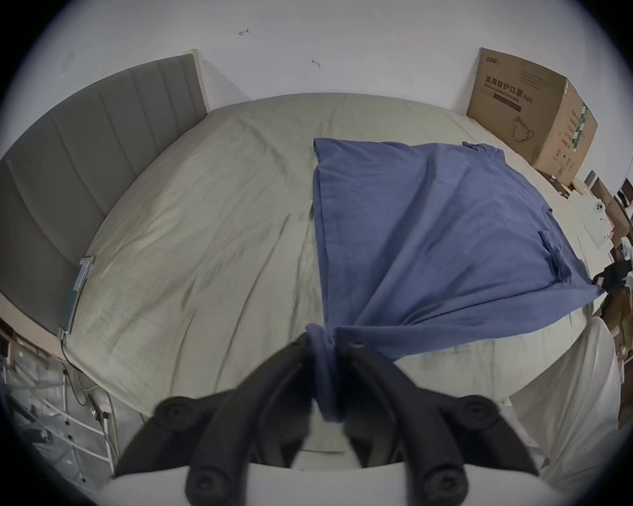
deeper object, the surface at x=430, y=158 vs the surface at x=400, y=221	The surface at x=430, y=158
deeper object, the surface at x=493, y=192 vs the surface at x=448, y=337	The surface at x=493, y=192
deeper object, the surface at x=371, y=150 vs the surface at x=204, y=223	The surface at x=371, y=150
range to the surface at x=210, y=365	151 mm
